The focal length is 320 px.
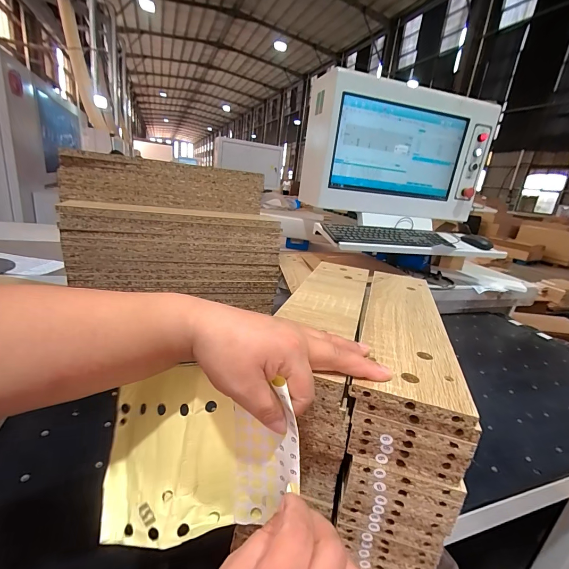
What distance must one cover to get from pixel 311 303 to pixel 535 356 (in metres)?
0.850

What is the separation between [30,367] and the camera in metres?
0.207

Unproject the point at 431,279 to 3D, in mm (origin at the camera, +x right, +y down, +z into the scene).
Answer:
(527, -18, 1136)

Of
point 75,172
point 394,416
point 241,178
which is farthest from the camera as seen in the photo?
point 241,178

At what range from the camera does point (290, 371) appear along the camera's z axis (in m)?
0.227

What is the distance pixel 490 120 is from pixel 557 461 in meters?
0.966

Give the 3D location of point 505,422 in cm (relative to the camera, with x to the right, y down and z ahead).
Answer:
(42.8, 26.7, 61.2)

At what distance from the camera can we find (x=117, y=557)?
0.335 meters

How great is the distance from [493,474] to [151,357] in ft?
1.830

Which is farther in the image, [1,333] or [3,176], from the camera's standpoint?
[3,176]

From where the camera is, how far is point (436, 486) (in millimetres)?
257

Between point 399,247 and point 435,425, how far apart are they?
0.776 metres

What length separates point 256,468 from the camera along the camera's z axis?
0.262m

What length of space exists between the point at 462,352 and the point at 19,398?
3.036 ft

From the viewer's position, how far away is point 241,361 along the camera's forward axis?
214mm

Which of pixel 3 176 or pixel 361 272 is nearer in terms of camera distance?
pixel 361 272

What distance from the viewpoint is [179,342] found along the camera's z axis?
22.4cm

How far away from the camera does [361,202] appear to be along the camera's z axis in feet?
3.499

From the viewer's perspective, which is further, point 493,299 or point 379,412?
point 493,299

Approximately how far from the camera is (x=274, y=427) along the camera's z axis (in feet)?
0.779

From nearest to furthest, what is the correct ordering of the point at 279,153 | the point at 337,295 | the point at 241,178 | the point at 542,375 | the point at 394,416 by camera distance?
1. the point at 394,416
2. the point at 337,295
3. the point at 241,178
4. the point at 542,375
5. the point at 279,153

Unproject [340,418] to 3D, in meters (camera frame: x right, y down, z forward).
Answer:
(0.046, 0.109, 0.256)

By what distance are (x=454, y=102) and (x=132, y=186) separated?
3.230ft
